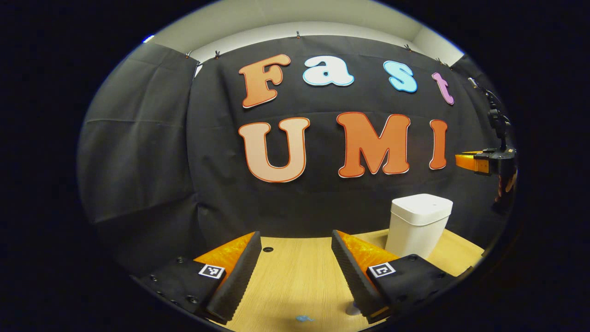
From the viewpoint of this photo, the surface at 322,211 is 63 centimeters away.
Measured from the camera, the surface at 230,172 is 65 centimeters away.
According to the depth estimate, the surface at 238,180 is 66 centimeters from the camera.
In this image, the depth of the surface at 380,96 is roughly 51 centimeters.
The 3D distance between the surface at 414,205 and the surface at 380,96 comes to 53 centimeters.
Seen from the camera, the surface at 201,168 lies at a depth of 60 centimeters.
